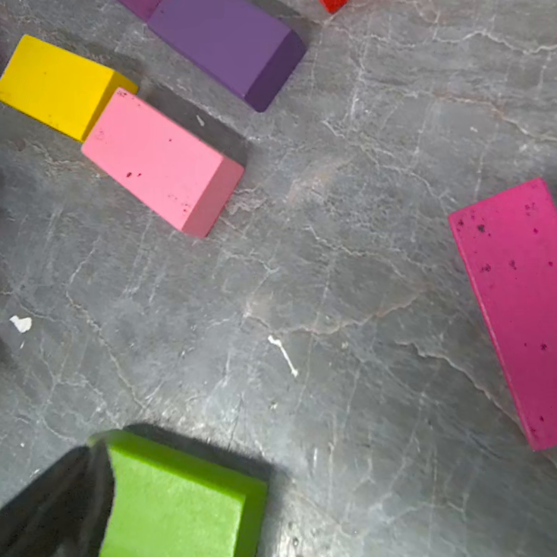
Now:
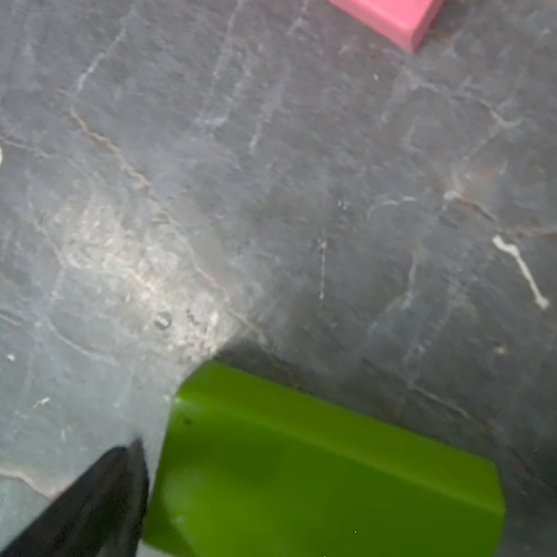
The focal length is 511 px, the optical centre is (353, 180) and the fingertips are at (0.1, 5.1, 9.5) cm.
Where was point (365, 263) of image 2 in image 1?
[204, 361]
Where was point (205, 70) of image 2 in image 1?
[130, 263]
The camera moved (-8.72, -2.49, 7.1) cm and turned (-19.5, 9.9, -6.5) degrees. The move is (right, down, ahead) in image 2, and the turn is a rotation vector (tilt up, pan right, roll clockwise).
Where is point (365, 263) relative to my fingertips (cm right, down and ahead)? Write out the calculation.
Match in image 1: (204, 361)
Lens distortion: small
Without the rotation = (204, 361) rotated by (19.5, -9.9, 6.5) degrees = (103, 163)
Parallax in x = 103 - 365 = -262 px
Pixels from centre = 103 - 353 = -250 px
Depth = (focal length * move right - pixels from centre * move ahead) / parallax = (511 * (-8.72) - (-250) * 7.1) / (-262) = (-4455.92 - (-1775)) / (-262) = -2680.92 / (-262) = 10.2 cm
Right of the camera = (x - centre x) * depth / focal length = (365 - 353) * 10.2 / 511 = 0.2 cm
Down from the camera = (y - centre y) * depth / focal length = (263 - 180) * 10.2 / 511 = 1.7 cm
From the fingertips = (right, down, depth) - fingertips = (0.2, 1.7, 10.2) - (0.1, 5.1, 9.5) = (0.1, -3.4, 0.7) cm
Would the fingertips close on that exact spot? no
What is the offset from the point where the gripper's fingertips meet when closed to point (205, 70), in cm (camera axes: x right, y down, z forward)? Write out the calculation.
Match in image 1: (130, 263)
Lens distortion: small
Without the rotation = (130, 263) rotated by (19.5, -9.9, 6.5) degrees = (12, 52)
Parallax in x = 12 - 205 = -193 px
Pixels from centre = 12 - 353 = -341 px
Depth = (focal length * move right - pixels from centre * move ahead) / parallax = (511 * (-8.72) - (-341) * 7.1) / (-193) = (-4455.92 - (-2421.1)) / (-193) = -2034.82 / (-193) = 10.5 cm
Right of the camera ~ -3.1 cm
Down from the camera ~ -2.1 cm
From the fingertips = (right, down, depth) - fingertips = (-3.1, -2.1, 10.5) - (0.1, 5.1, 9.5) = (-3.2, -7.2, 1.0) cm
Would the fingertips close on that exact spot? no
